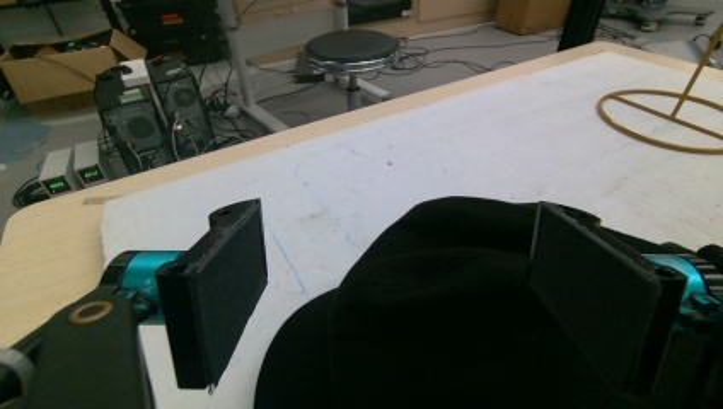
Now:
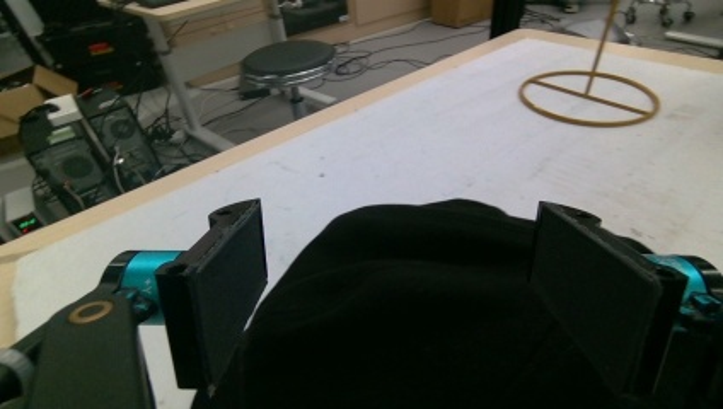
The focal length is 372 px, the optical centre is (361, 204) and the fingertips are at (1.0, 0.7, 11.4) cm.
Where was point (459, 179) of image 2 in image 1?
[529, 186]
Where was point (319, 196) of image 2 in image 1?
[387, 183]
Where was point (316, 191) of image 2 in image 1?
[384, 178]
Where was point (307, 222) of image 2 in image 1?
[374, 206]
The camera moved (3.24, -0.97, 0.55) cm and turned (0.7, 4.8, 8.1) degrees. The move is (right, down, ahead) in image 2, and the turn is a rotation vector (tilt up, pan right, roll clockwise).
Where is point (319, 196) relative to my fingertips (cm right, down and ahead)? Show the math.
In image 1: (387, 183)
Lens distortion: small
With the camera's turn undone = (387, 183) rotated by (-0.7, -4.8, -8.1) degrees = (353, 186)
Parallax in x = 353 - 319 = 34 px
Pixels from centre = 353 - 361 = -8 px
Depth = (focal length × move right - pixels from centre × move ahead) / parallax = (372 × 3.24 - (-8) × 0.55) / 34 = (1205.28 - (-4.4)) / 34 = 1209.68 / 34 = 35.6 cm
Right of the camera = (x - centre x) × depth / focal length = (319 - 361) × 35.6 / 372 = -4.0 cm
Down from the camera = (y - centre y) × depth / focal length = (196 - 204) × 35.6 / 372 = -0.8 cm
From the fingertips = (right, down, depth) - fingertips = (-4.0, -0.8, 35.6) - (1.0, 0.7, 11.4) = (-5.0, -1.5, 24.2) cm
Would the fingertips close on that exact spot? no
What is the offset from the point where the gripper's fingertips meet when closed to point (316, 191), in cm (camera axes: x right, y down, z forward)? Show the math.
In image 1: (384, 178)
Lens distortion: small
With the camera's turn undone = (384, 178) rotated by (-0.7, -4.8, -8.1) degrees = (349, 182)
Parallax in x = 349 - 316 = 33 px
Pixels from centre = 349 - 361 = -12 px
Depth = (focal length × move right - pixels from centre × move ahead) / parallax = (372 × 3.24 - (-12) × 0.55) / 33 = (1205.28 - (-6.6)) / 33 = 1211.88 / 33 = 36.7 cm
Right of the camera = (x - centre x) × depth / focal length = (316 - 361) × 36.7 / 372 = -4.4 cm
Down from the camera = (y - centre y) × depth / focal length = (191 - 204) × 36.7 / 372 = -1.3 cm
From the fingertips = (right, down, depth) - fingertips = (-4.4, -1.3, 36.7) - (1.0, 0.7, 11.4) = (-5.4, -2.0, 25.3) cm
Would the fingertips close on that exact spot? no
